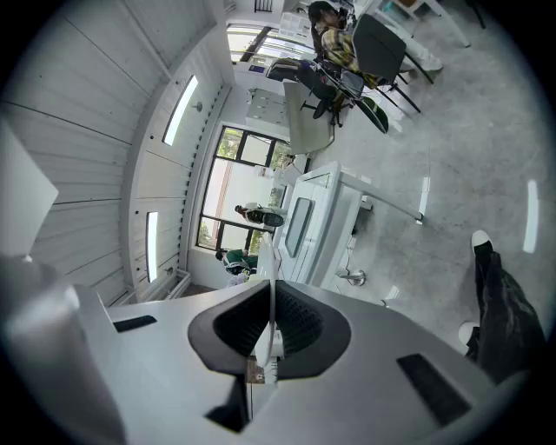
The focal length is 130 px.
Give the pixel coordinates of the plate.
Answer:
(273, 262)

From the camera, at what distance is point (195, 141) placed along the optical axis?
2.646 metres

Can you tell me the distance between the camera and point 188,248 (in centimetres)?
335.5

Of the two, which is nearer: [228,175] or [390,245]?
[390,245]

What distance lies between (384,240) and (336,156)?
1.676 meters

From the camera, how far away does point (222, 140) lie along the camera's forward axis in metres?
3.271

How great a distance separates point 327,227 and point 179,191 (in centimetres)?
335.0

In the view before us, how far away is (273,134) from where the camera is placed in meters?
3.244

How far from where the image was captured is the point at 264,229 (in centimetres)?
375.0

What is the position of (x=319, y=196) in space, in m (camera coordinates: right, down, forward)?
(0.202, -0.105, 0.592)

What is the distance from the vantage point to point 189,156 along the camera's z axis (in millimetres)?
2653

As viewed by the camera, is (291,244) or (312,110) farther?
(312,110)

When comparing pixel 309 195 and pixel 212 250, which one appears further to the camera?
pixel 212 250

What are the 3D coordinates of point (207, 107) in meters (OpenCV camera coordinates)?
(-1.708, -2.785, 2.462)

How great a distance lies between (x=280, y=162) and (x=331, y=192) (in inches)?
136.97

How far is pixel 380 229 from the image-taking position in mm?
1009

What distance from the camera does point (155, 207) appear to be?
1.973 m

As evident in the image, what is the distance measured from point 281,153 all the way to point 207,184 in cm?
229.4
